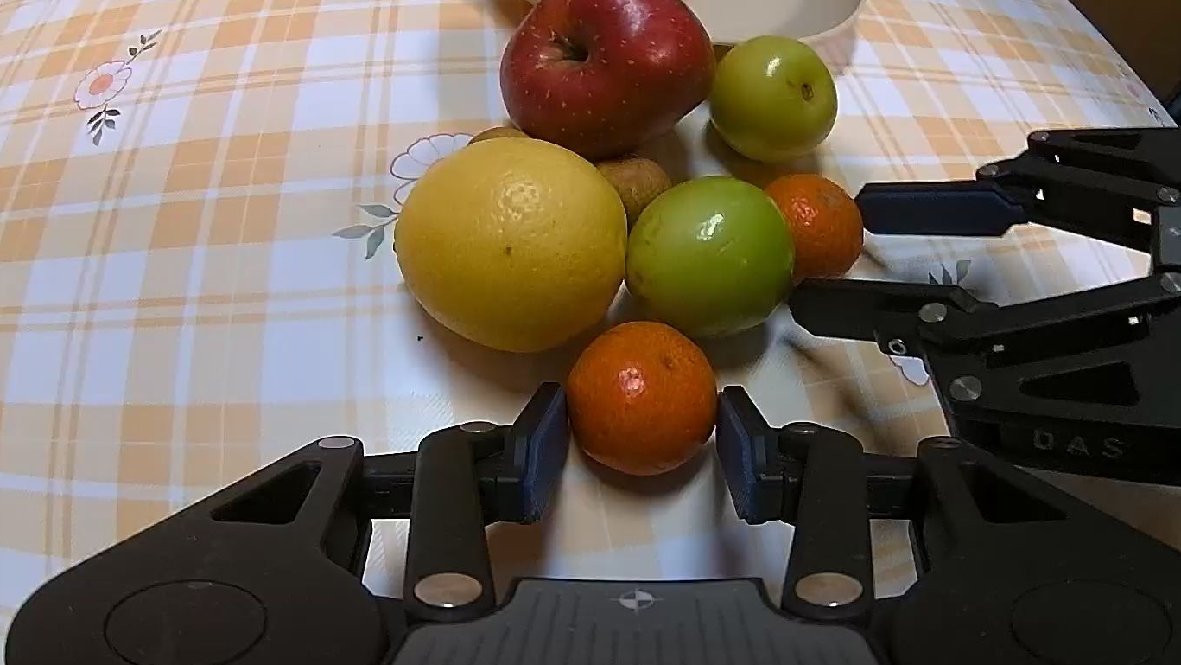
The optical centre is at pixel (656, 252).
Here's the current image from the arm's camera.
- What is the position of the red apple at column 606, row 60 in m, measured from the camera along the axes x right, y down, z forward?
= (-0.009, -0.055, 0.185)
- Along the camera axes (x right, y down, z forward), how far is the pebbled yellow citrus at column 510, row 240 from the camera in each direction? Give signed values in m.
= (-0.028, -0.001, 0.144)
